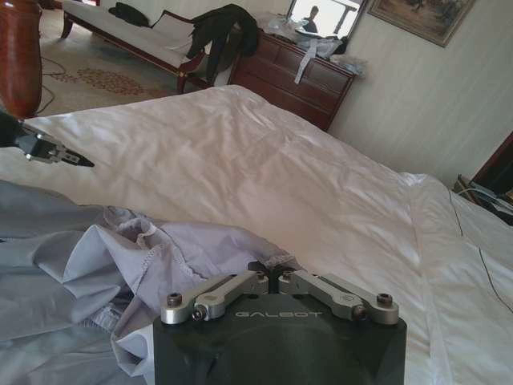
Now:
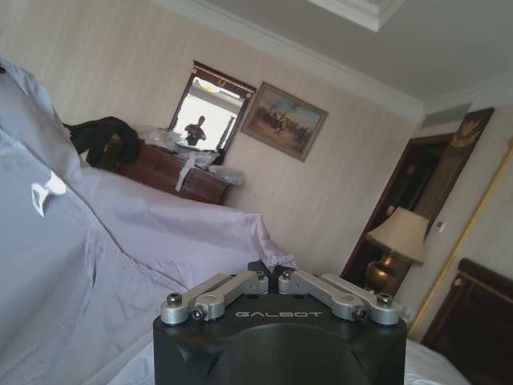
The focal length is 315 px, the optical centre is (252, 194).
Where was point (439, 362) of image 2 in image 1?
out of view
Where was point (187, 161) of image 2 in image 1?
[308, 50]
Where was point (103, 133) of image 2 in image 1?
[223, 23]
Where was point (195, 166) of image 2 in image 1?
[316, 56]
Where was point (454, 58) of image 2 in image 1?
out of view
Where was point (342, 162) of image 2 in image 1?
[500, 44]
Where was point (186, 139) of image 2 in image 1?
[307, 25]
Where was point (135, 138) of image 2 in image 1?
[255, 27]
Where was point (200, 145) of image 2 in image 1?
[322, 31]
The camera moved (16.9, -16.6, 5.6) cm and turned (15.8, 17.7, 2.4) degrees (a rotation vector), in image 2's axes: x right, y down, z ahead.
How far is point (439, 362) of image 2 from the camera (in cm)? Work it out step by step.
Same point in image 1: out of view, so can't triangulate
Estimated depth: about 153.2 cm
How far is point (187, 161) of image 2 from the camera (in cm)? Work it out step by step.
Same point in image 1: (308, 50)
Lens distortion: small
Corrected for the turn = (308, 50) rotated by (-15.8, -17.7, -2.4) degrees = (205, 146)
Parallax in x = 205 - 187 = 18 px
Pixels from centre = 205 - 252 = -47 px
Depth = (focal length * move right - pixels from centre * move ahead) / parallax = (315 * 16.9 - (-47) * 5.6) / 18 = (5323.5 - (-263.2)) / 18 = 5586.7 / 18 = 310.4 cm
